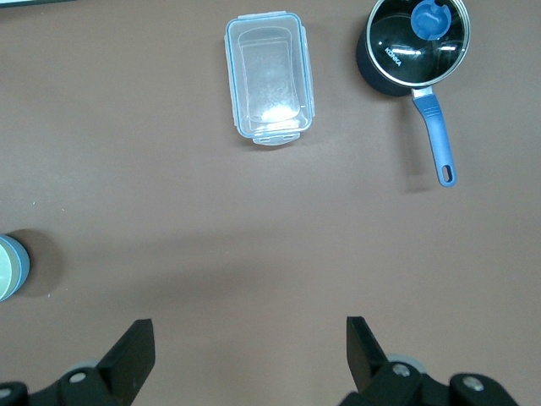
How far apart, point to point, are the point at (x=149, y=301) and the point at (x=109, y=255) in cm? About 12.2 centimeters.
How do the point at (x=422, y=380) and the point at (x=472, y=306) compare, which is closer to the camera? The point at (x=422, y=380).
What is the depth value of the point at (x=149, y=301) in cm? About 65.4 centimeters.
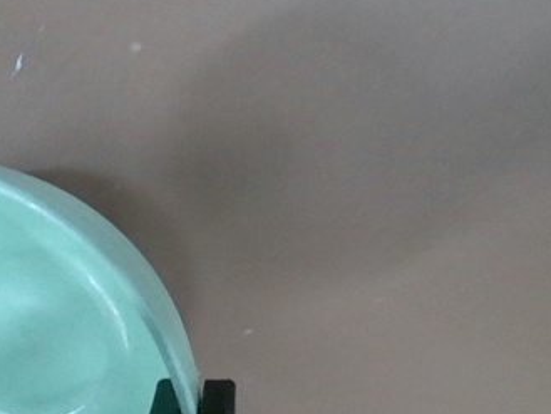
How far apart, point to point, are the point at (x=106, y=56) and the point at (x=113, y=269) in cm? About 17.4 centimeters.
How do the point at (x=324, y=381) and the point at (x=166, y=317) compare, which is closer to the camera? The point at (x=166, y=317).
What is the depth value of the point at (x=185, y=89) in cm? About 30.2 centimeters.
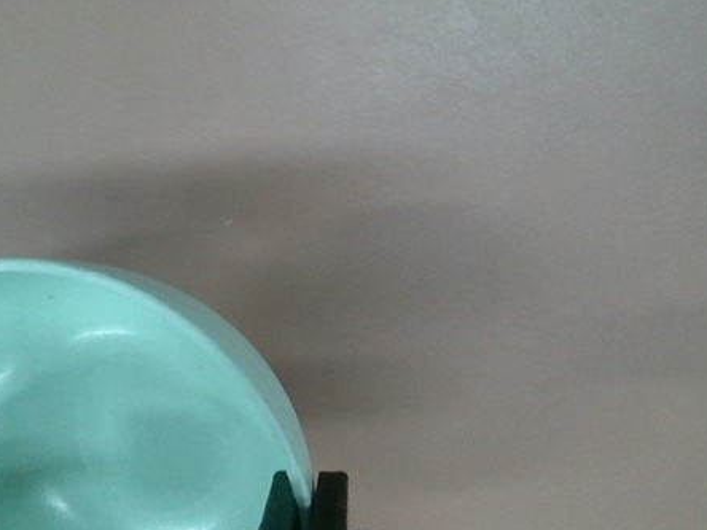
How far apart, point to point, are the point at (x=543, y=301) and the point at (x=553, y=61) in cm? About 9.8 centimeters.
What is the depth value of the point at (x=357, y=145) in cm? About 24.9 centimeters.
